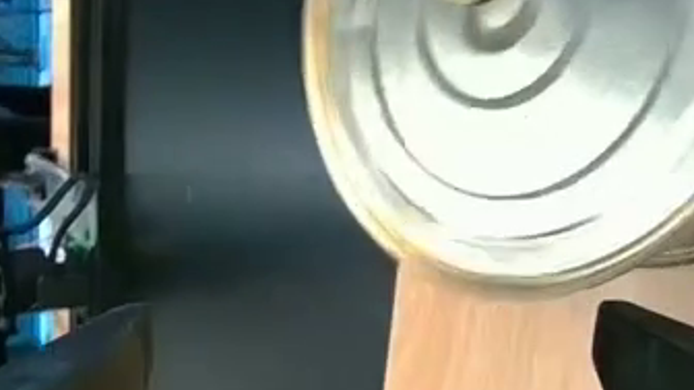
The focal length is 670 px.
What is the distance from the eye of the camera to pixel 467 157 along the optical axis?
0.336 ft

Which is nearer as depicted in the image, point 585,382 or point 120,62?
point 585,382

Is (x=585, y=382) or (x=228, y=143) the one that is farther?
(x=228, y=143)

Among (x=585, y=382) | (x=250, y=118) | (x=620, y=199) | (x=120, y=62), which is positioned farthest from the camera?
(x=120, y=62)

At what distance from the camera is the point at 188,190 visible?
0.440 metres

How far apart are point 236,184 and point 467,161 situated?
1.001ft

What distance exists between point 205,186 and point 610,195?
35.8cm

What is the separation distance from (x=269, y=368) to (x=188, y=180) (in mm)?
138

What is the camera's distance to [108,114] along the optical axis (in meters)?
0.533

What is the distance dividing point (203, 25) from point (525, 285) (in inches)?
13.98

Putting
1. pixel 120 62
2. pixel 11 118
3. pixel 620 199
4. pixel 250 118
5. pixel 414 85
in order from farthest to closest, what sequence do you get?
pixel 11 118 → pixel 120 62 → pixel 250 118 → pixel 414 85 → pixel 620 199

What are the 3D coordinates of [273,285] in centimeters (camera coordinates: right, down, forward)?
(-4.1, 5.1, 37.4)

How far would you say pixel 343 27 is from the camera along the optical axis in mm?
122

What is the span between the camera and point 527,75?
0.310 ft

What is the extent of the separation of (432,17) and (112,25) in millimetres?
470

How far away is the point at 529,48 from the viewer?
94 millimetres

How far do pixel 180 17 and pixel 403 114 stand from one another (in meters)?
0.361

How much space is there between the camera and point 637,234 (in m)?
0.087

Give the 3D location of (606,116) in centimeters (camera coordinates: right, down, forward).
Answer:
(3.3, -1.0, 8.7)

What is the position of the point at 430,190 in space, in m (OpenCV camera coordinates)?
(0.013, -0.001, 0.108)

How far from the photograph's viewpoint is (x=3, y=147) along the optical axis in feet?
2.540

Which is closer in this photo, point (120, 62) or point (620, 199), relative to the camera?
point (620, 199)

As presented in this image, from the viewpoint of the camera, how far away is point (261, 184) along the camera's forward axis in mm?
377
